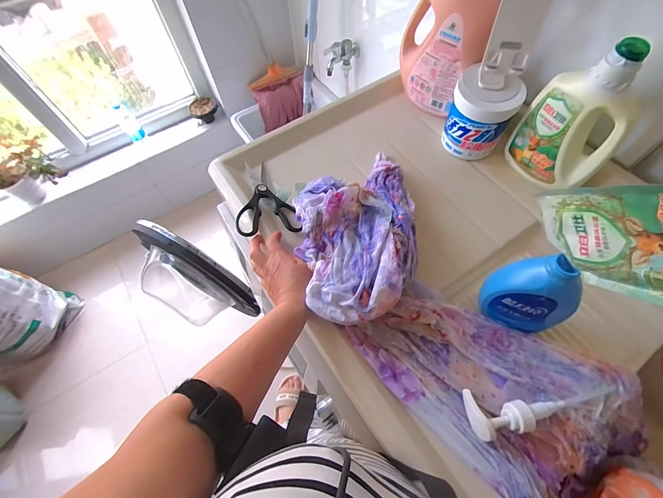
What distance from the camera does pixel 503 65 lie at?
488 millimetres

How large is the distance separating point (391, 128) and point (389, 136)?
0.98 inches

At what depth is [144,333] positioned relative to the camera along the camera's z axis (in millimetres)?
1383

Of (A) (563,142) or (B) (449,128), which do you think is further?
(B) (449,128)

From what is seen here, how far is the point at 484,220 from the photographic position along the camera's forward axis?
578mm

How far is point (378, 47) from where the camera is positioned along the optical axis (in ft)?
3.61

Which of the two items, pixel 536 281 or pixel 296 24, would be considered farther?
pixel 296 24

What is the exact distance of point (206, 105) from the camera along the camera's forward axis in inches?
60.39

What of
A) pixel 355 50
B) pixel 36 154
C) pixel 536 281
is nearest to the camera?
pixel 536 281

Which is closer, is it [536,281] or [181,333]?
[536,281]

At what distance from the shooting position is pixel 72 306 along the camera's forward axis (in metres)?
1.36

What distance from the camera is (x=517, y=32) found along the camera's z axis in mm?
463

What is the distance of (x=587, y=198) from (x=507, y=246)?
0.24 metres

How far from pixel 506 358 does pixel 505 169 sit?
361mm

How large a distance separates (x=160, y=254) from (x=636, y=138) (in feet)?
3.59

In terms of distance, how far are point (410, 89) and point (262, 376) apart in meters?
0.64

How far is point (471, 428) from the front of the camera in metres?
0.40

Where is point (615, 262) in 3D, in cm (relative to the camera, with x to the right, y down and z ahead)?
(26.9, 1.3, 29.8)

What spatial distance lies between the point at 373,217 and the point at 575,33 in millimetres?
457

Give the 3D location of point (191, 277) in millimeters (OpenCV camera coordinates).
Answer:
(-408, 82, 918)

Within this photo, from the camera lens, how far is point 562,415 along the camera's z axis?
406 mm

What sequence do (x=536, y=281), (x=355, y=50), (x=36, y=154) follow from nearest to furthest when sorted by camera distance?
(x=536, y=281) → (x=355, y=50) → (x=36, y=154)

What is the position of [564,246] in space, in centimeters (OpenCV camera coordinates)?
(26.1, -0.3, 35.3)
